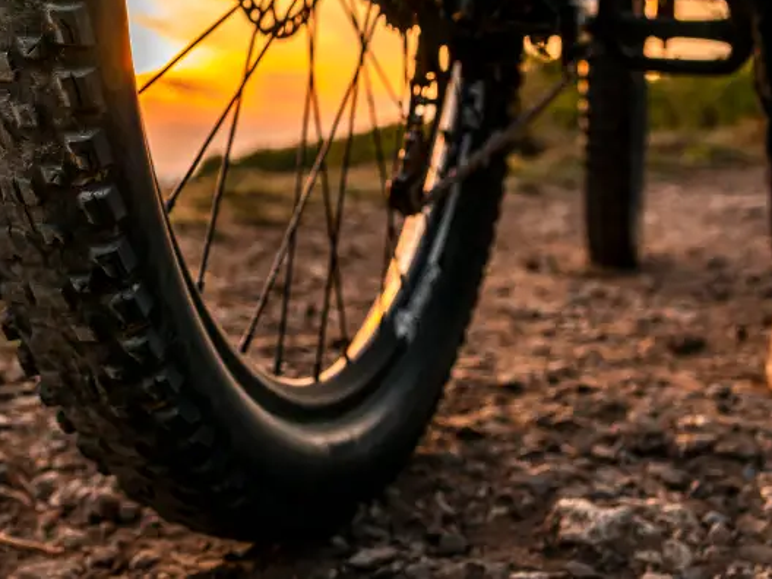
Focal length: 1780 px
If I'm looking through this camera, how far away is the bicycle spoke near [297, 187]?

107.9 centimetres

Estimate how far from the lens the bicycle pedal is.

111.9 centimetres

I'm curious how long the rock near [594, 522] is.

5.3 centimetres

